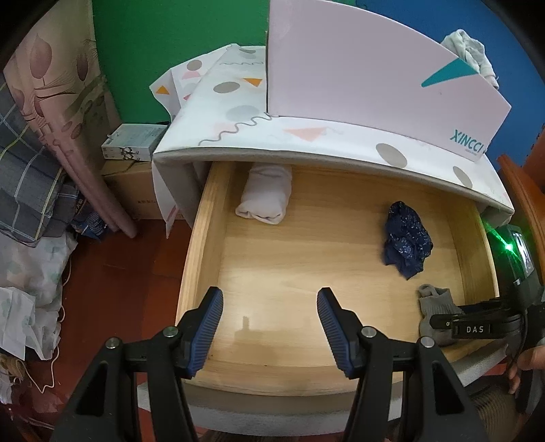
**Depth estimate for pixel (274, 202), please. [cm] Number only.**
24.8

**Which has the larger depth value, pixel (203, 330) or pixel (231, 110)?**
pixel (231, 110)

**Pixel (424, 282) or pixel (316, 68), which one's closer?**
pixel (316, 68)

